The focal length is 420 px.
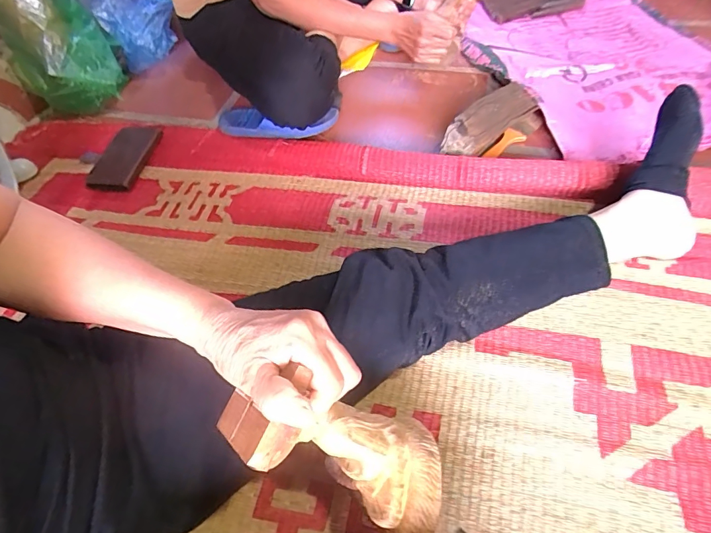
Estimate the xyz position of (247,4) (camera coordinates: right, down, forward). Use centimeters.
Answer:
(-20.1, -48.8, 77.4)

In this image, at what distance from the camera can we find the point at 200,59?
89.9 centimetres

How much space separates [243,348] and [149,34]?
830mm

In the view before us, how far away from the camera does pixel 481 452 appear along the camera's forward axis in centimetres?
42.7

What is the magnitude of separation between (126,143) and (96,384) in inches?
21.91

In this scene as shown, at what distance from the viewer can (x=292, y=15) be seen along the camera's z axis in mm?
743

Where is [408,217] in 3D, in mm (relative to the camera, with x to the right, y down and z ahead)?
(79, -72, 618)

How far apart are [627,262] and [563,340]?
150 millimetres

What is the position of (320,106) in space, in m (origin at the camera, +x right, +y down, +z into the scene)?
(-0.053, -0.244, 0.636)

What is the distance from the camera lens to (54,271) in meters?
0.30

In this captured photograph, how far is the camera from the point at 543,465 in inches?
16.29

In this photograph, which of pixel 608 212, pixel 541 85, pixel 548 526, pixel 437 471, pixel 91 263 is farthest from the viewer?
pixel 541 85

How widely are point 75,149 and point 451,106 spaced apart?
71.0 cm

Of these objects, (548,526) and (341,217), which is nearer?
(548,526)

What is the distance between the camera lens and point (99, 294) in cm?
30.6

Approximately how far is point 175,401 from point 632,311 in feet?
1.69

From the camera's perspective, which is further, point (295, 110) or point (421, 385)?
point (295, 110)

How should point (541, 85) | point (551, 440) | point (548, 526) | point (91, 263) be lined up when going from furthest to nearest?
1. point (541, 85)
2. point (551, 440)
3. point (548, 526)
4. point (91, 263)

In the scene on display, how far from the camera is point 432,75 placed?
2.815ft

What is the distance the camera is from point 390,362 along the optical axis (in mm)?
426

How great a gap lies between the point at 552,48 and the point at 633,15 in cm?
22.9

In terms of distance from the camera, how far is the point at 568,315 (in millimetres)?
506

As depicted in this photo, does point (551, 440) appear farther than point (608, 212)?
No
